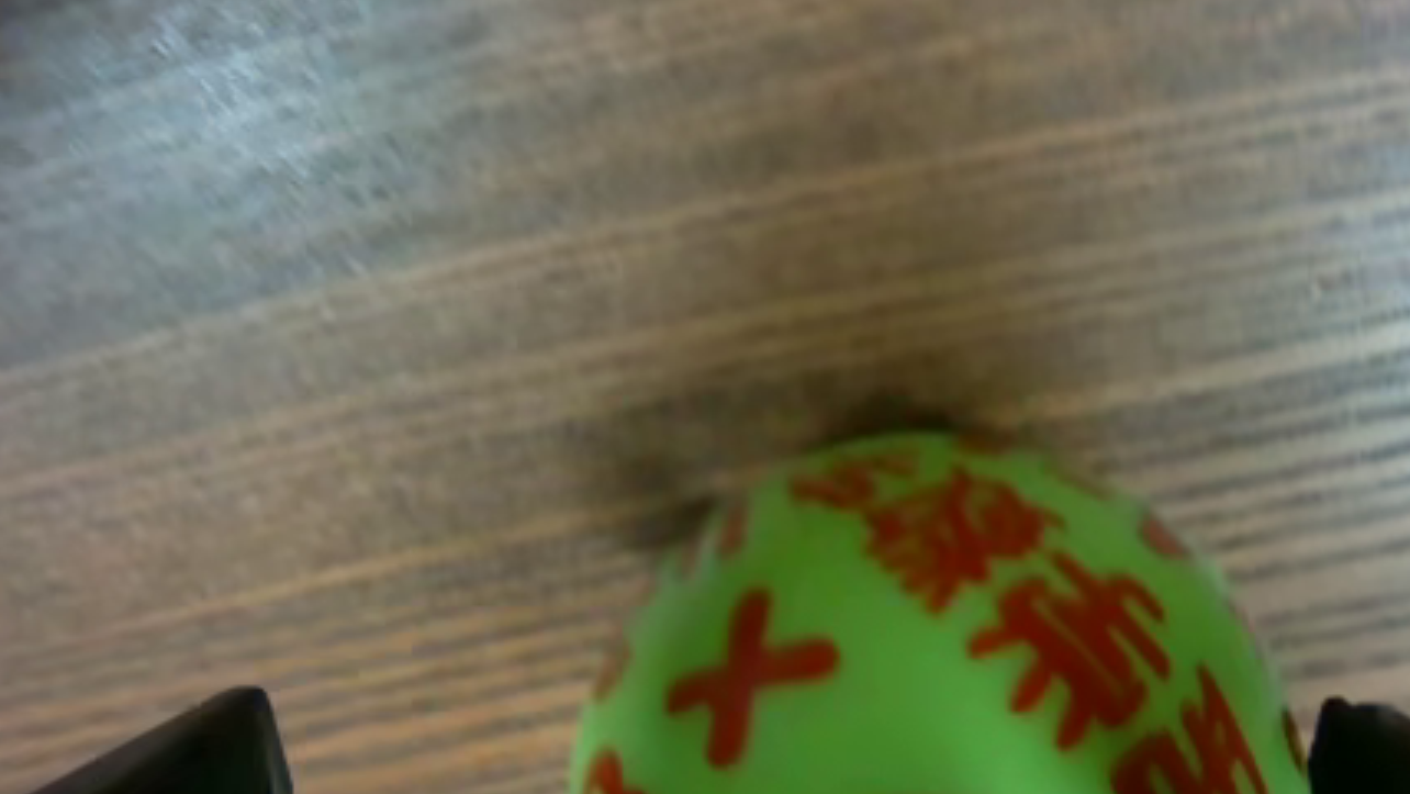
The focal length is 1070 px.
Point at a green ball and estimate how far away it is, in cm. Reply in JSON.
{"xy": [940, 746], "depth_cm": 7.0}
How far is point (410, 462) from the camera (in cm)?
12.6
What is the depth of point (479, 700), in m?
0.14
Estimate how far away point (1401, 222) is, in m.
0.11
